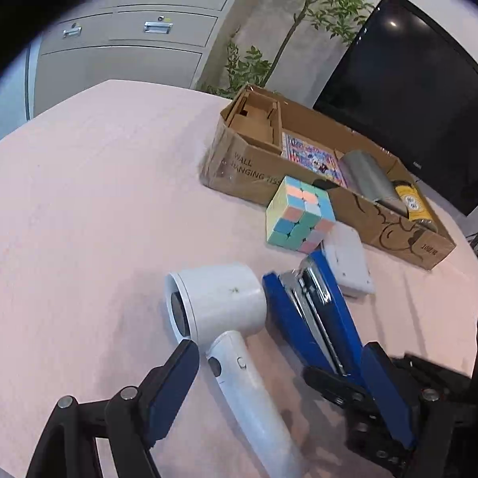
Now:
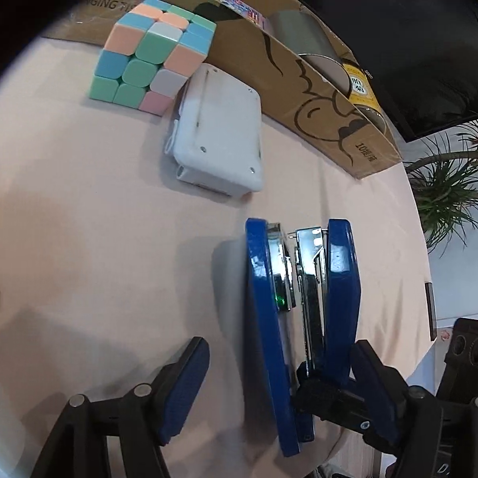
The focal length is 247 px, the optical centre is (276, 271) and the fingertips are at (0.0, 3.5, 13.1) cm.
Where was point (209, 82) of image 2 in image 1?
[332, 231]
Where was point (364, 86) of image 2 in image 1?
[416, 201]
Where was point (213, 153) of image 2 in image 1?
[348, 275]
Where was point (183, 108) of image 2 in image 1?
[325, 250]
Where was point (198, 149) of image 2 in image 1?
[342, 275]
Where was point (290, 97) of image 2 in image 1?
[375, 228]
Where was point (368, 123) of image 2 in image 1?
[425, 230]
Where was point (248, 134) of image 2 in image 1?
[361, 260]
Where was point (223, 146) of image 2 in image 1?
[351, 270]
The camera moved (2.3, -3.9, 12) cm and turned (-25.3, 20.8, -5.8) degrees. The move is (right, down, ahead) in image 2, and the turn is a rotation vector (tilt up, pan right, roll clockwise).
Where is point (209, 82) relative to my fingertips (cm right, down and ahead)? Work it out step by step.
Same point in image 1: (332, 231)
Lens distortion: too large to triangulate
Depth by eye ≈ 12.3 cm
Right of the camera ≈ -4.4 cm
Down from the camera ≈ -12.5 cm
Offset = (right, down, depth) - fingertips = (-4.4, -12.5, 12.3) - (0.0, 3.5, 13.1) = (-4.4, -16.0, -0.8) cm
Would the fingertips close on that exact spot? no
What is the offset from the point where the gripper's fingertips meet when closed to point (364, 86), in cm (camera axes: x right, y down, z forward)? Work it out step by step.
Same point in image 1: (416, 201)
Lens distortion: too large to triangulate
Depth by eye ≈ 19.8 cm
Right of the camera ≈ 9.5 cm
Down from the camera ≈ -20.0 cm
Offset = (right, down, depth) - fingertips = (9.5, -20.0, 19.8) - (0.0, 3.5, 13.1) = (9.5, -23.5, 6.7) cm
Would the fingertips close on that exact spot? no
